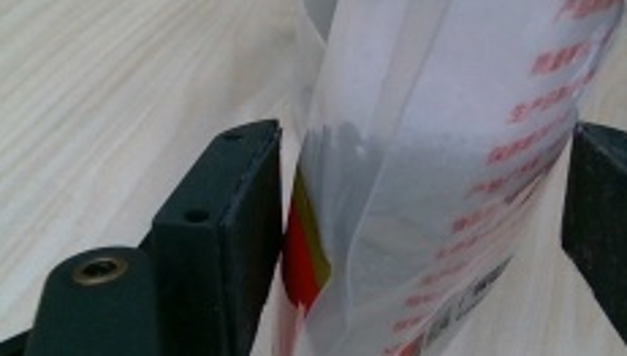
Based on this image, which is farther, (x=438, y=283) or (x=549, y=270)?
(x=549, y=270)

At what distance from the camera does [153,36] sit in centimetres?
30.7

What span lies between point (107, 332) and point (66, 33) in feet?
0.891

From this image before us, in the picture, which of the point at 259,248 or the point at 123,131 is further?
the point at 123,131

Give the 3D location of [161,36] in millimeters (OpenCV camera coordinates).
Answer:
(-76, -72, 308)

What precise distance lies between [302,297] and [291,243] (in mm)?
11

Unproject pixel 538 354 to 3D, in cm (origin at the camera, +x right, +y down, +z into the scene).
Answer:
(8.6, 6.7, 21.6)

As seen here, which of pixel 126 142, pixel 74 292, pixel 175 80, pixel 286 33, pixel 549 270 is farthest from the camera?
pixel 286 33

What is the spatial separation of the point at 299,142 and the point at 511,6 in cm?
20.4

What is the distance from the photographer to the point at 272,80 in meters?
0.296

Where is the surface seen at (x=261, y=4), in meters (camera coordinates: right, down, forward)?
(-0.028, -0.097, 0.333)

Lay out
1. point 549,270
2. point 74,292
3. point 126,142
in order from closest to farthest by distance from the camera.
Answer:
point 74,292 < point 549,270 < point 126,142

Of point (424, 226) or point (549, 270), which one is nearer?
point (424, 226)

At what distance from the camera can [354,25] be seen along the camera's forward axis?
78 millimetres

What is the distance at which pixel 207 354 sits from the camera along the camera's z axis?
0.083 meters

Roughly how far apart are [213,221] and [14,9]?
28.1cm

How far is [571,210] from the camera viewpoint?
103mm

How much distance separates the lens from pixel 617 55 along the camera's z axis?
0.340 m

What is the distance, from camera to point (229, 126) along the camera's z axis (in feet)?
0.898

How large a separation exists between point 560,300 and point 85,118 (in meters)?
0.217

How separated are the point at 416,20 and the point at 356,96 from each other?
0.015m

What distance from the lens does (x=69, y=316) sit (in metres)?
0.066

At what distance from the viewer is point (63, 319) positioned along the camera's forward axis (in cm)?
6.6
